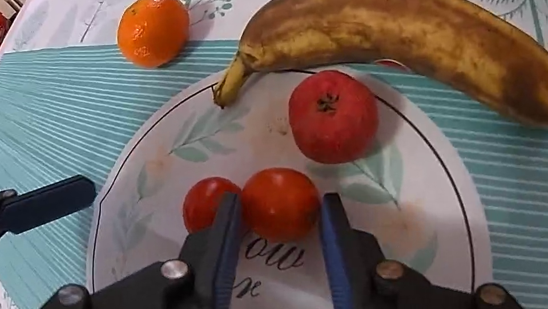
If the arm must approach the brown-spotted banana @ [403, 38] from the side without crossing over the orange @ [153, 30] in the image, should it come from the right or left?

Right.

If the red round fruit @ [332, 115] and the orange @ [153, 30] traded places, would the orange @ [153, 30] end up to the right or left of the red round fruit @ [332, 115]?

Right.

If a second camera were placed far out along the first camera's view direction, facing back at it, which object would it see as more distant, the red round fruit @ [332, 115] or the orange @ [153, 30]?

The red round fruit.

